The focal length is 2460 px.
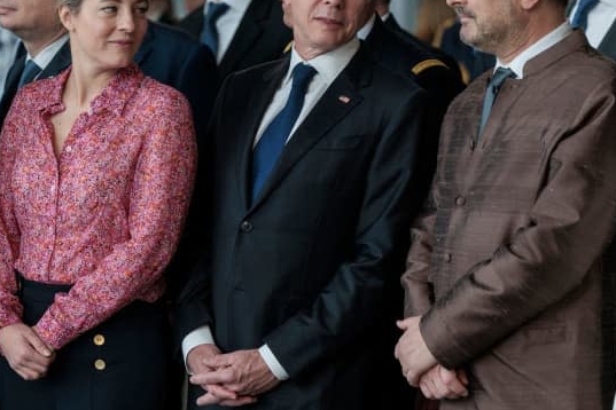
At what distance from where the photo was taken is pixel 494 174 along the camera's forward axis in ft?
16.8

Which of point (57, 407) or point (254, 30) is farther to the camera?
point (254, 30)

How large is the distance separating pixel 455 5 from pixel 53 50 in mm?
2027

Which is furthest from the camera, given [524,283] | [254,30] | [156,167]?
[254,30]

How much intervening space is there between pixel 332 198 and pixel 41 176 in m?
0.73

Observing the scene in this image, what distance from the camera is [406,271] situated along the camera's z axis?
5.50 meters

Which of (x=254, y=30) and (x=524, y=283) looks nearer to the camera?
(x=524, y=283)

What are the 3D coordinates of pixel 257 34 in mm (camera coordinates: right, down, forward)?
(-180, -608, 8758)

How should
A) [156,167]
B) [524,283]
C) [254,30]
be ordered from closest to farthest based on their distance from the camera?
[524,283], [156,167], [254,30]

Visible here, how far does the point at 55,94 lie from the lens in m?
6.05

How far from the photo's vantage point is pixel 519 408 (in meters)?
4.96

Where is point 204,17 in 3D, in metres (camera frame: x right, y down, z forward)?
(-0.40, -0.73, 9.51)

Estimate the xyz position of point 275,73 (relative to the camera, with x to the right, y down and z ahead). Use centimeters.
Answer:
(-8, -33, 613)

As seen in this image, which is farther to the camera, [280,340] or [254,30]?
[254,30]

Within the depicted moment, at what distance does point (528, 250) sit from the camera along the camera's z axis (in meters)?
4.87

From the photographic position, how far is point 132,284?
18.6 feet

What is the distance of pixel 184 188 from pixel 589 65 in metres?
1.18

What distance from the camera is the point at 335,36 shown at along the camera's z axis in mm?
5863

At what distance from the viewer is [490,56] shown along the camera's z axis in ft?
27.3

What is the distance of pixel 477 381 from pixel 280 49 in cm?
367

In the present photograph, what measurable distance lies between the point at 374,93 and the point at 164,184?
0.54 m

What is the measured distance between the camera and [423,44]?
300 inches

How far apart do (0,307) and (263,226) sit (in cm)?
68
